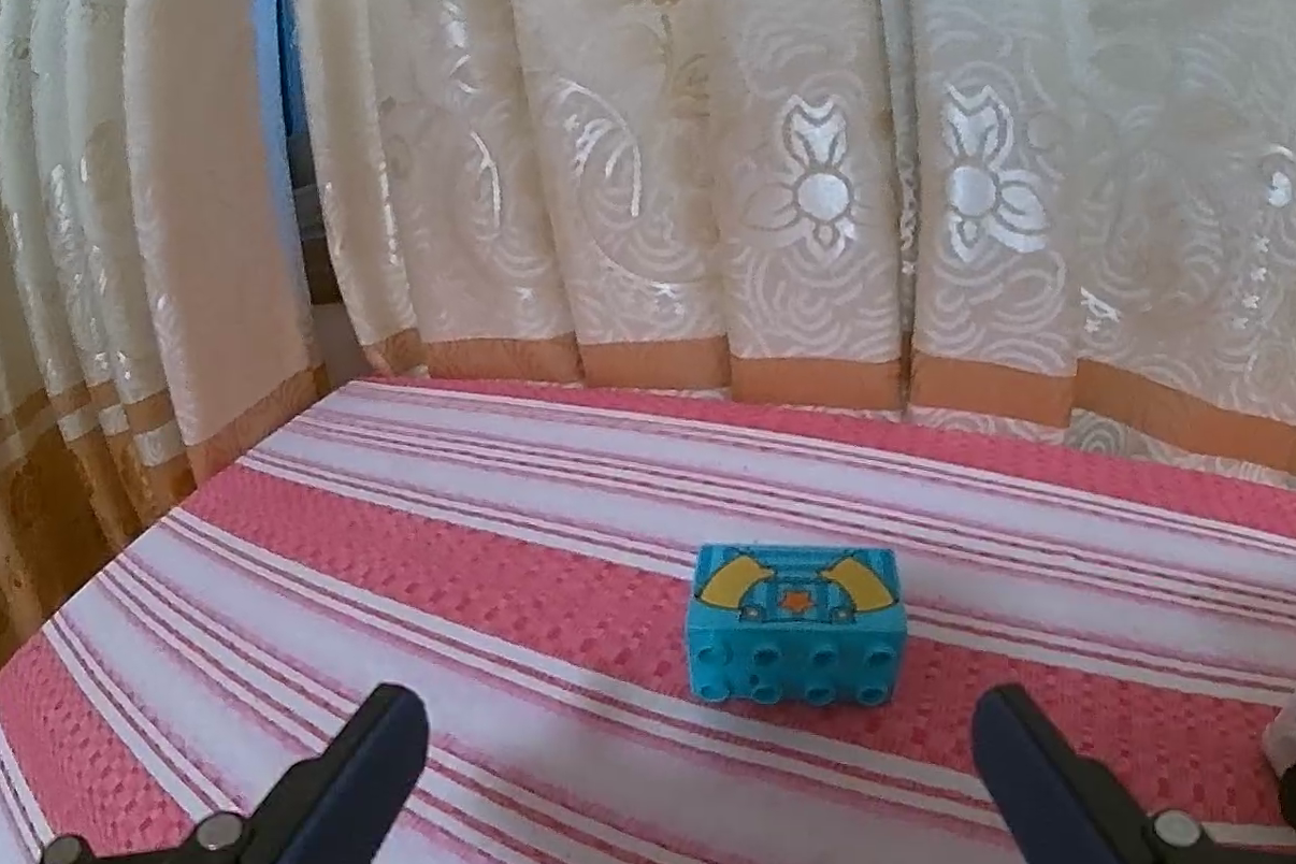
The vector from the blue toy brick near (797, 623) to the cloth near (502, 844) has a length of ten centimetres.
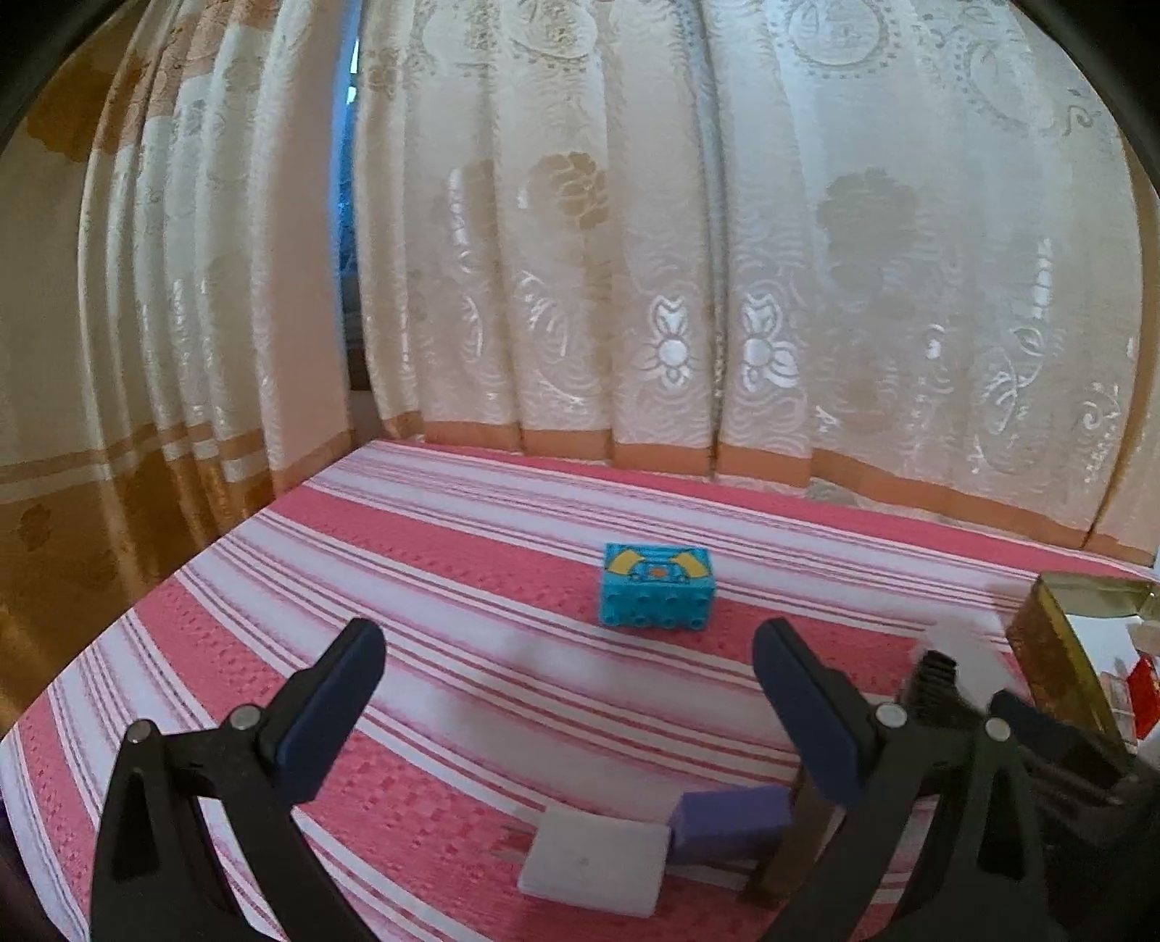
The vector from the purple block near (728, 822) to the white flat block near (591, 867) has a length of five centimetres.
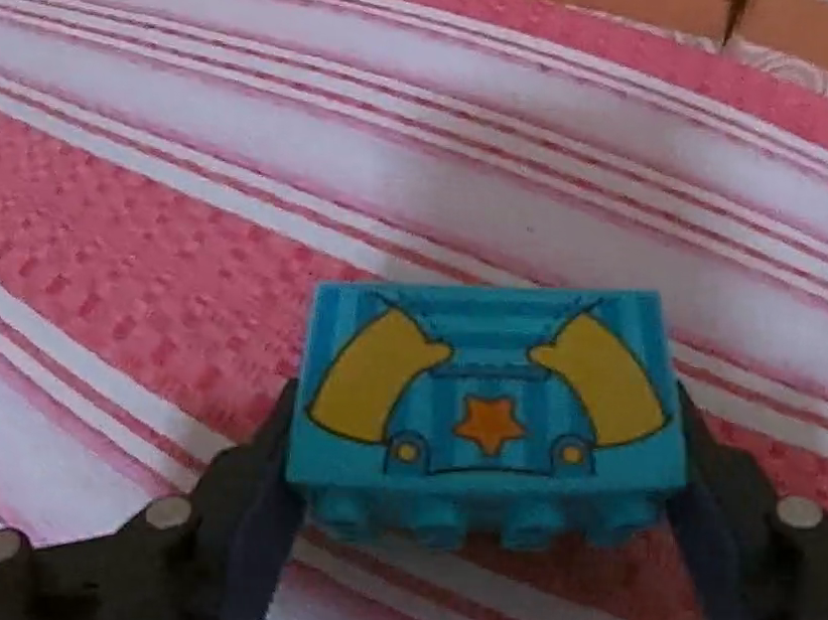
The vector from the pink-and-white striped cloth near (97, 273) to the blue toy brick near (487, 412) has a length of eleven centimetres.
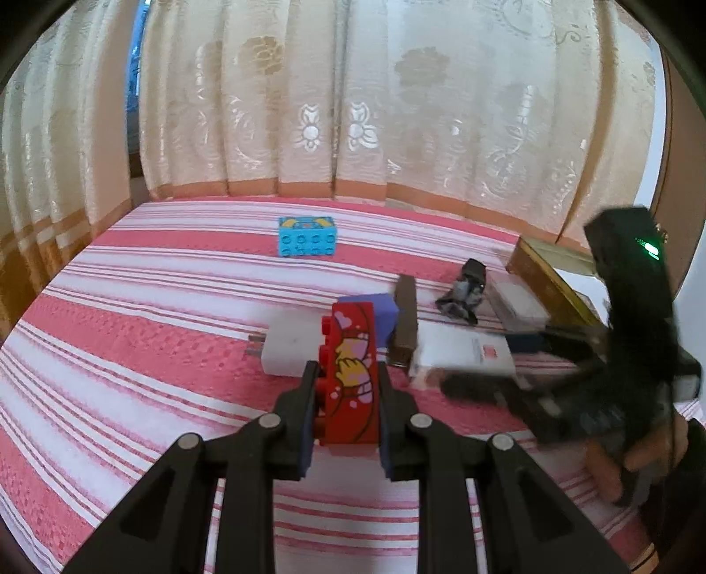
The vector from the red studded plastic toy brick near (352, 375) to the pink-and-white striped woven bedspread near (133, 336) has a length of twenty centimetres.
